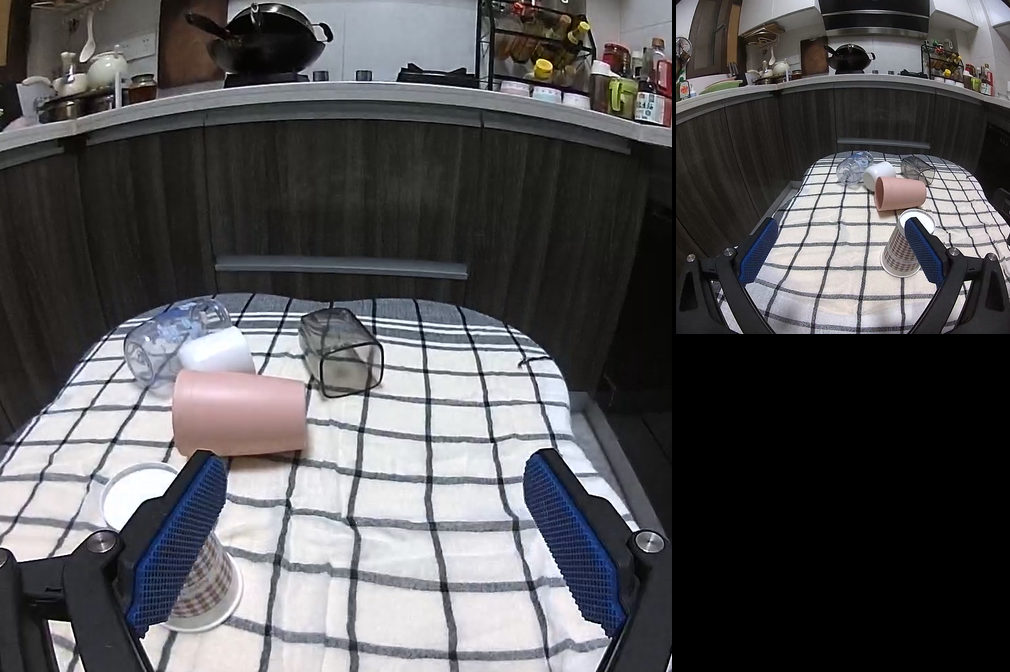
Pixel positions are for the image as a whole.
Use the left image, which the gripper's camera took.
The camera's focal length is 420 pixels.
The distance from the camera to the pink cup seen at [240, 415] is 310 millimeters.
In reality, the pink cup seen at [240, 415] is 67 millimeters wide.
The camera is separated from the white cup seen at [218, 353] by 375 millimeters.
